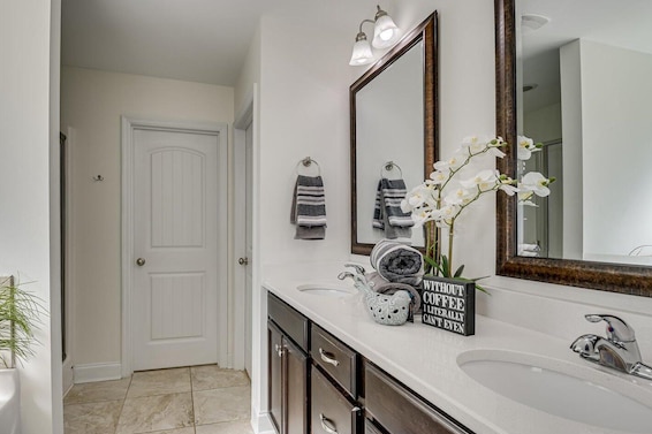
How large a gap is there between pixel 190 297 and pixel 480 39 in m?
2.85

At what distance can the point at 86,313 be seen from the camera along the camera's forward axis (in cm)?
291

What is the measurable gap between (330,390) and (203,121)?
2593mm

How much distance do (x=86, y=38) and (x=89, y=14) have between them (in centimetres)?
34

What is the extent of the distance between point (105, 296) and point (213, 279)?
0.83 meters

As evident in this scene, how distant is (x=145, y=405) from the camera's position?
99.6 inches

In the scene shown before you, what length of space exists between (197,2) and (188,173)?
1.52m

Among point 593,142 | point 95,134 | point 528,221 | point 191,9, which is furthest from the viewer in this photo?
point 95,134

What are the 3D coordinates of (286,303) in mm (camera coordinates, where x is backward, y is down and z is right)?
(-1790, 399, -187)

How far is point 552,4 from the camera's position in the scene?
1.14m

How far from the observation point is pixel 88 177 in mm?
2894

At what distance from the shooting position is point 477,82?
141 cm

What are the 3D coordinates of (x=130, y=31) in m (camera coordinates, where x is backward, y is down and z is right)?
(-2.34, -1.16, -1.22)

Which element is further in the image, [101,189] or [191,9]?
[101,189]

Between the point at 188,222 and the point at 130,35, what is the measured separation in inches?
58.7

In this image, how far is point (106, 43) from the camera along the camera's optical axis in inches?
97.6

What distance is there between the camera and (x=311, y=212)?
222cm

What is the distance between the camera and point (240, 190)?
319cm

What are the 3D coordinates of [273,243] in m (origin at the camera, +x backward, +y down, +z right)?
(-2.28, 0.16, -0.31)

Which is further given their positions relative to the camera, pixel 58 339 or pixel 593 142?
pixel 58 339

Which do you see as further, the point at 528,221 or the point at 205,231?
the point at 205,231

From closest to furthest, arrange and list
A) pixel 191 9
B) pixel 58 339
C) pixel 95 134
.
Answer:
pixel 58 339 < pixel 191 9 < pixel 95 134

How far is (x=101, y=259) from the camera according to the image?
2.94 meters
